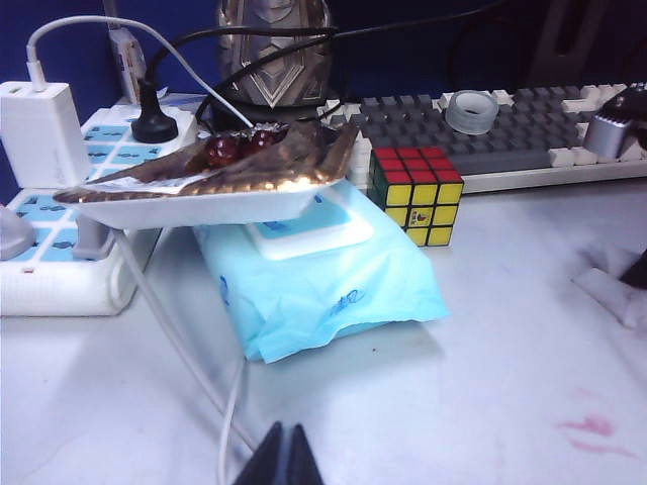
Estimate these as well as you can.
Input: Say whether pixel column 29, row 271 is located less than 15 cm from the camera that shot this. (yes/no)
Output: No.
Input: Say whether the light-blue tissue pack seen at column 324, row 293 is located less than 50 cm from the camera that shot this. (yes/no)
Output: Yes.
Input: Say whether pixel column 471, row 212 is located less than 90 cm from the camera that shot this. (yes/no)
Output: Yes.
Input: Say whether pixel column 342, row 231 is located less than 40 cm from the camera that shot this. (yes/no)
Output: Yes.
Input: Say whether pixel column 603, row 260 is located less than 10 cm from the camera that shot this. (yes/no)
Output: No.
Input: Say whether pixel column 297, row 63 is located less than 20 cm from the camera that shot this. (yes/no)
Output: No.
